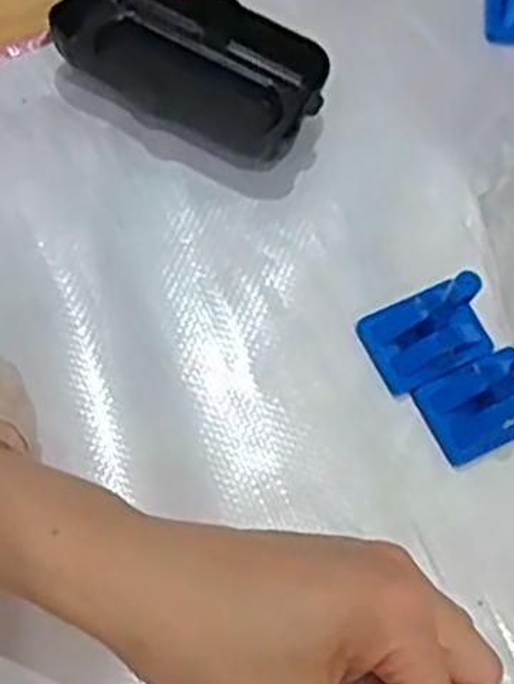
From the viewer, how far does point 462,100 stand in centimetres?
43.6

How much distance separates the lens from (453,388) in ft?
1.213

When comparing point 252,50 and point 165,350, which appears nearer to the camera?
point 165,350

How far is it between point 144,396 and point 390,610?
0.137 metres

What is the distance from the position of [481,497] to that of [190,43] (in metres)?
0.222

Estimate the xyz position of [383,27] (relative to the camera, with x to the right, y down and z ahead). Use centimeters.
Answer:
(5.2, -13.2, 44.3)

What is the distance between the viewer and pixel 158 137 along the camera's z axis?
0.412 meters

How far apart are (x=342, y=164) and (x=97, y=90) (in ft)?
0.354

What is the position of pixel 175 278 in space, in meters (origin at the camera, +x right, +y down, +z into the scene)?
(-0.033, -0.025, 0.384)

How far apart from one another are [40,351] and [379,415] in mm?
134

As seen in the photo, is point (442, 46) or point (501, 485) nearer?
point (501, 485)

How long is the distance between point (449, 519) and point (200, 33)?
22.6 cm

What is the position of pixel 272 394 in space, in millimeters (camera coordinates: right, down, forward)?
(6, 22, 375)

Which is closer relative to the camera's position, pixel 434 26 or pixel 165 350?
pixel 165 350

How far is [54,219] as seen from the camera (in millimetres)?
384

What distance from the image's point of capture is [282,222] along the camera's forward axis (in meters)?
0.403

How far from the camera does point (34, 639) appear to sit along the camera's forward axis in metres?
0.314

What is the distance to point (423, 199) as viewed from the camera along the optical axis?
1.358ft

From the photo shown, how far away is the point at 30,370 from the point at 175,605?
0.415 ft

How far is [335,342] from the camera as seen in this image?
1.262ft

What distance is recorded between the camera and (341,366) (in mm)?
381
